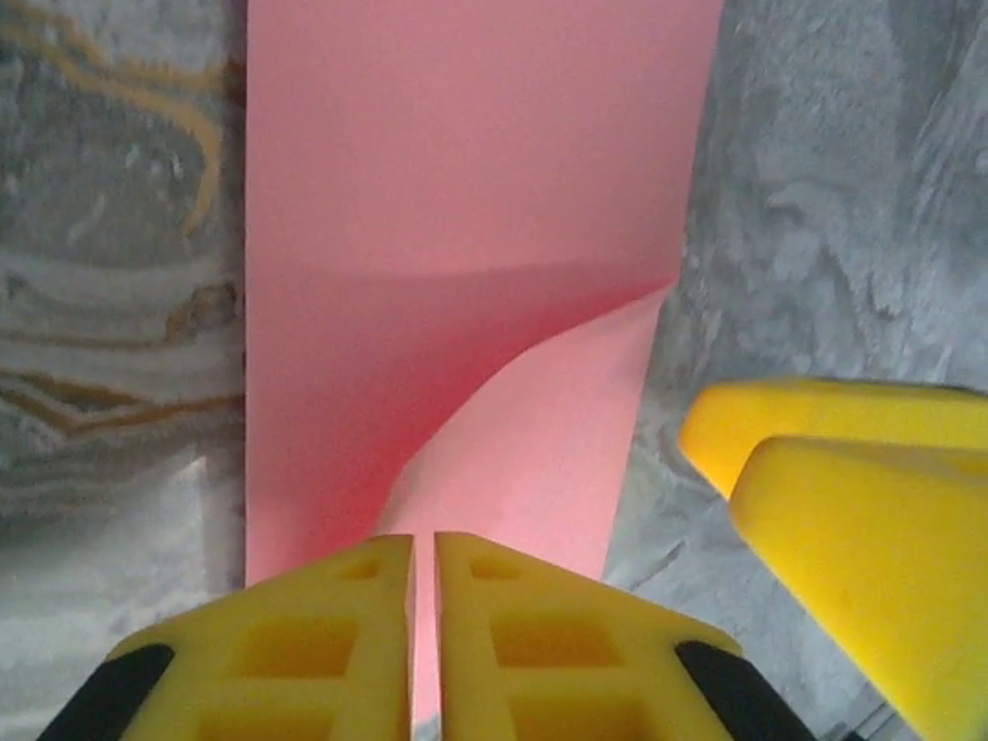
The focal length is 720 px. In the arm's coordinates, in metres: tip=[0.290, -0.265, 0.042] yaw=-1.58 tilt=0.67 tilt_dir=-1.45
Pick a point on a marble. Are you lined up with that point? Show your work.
Marble: at (30, 22)
Going straight down, the gripper lands at: (316, 478)
Offset right in the image ~ -0.030 m
Offset up in the image ~ 0.067 m
Image right, in the arm's axes = (cos(yaw), sin(yaw)) = (cos(-1.58), sin(-1.58)) = (-0.009, -1.000)
Image up, in the arm's axes = (-sin(yaw), cos(yaw)) = (1.000, -0.009)
Move = offset right * image right + offset up * image up = -0.030 * (-0.009, -1.000) + 0.067 * (1.000, -0.009) = (0.067, 0.029) m
New position = tip + move = (0.290, -0.265) + (0.067, 0.029) = (0.357, -0.236) m
Length of the move = sqrt(0.067**2 + 0.029**2) = 0.073 m
Lined up (within 0.02 m)? 0.073 >= 0.02, so no
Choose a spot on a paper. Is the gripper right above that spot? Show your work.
Paper: at (482, 37)
Going straight down, the gripper lands at: (316, 478)
Offset right in the image ~ 0.030 m
Offset up in the image ~ 0.064 m
Image right, in the arm's axes = (cos(yaw), sin(yaw)) = (cos(-1.58), sin(-1.58)) = (-0.009, -1.000)
Image up, in the arm's axes = (-sin(yaw), cos(yaw)) = (1.000, -0.009)
Move = offset right * image right + offset up * image up = 0.030 * (-0.009, -1.000) + 0.064 * (1.000, -0.009) = (0.064, -0.031) m
New position = tip + move = (0.290, -0.265) + (0.064, -0.031) = (0.354, -0.296) m
Length of the move = sqrt(0.064**2 + (-0.031)**2) = 0.071 m
Lined up (within 0.02 m)? 0.071 >= 0.02, so no
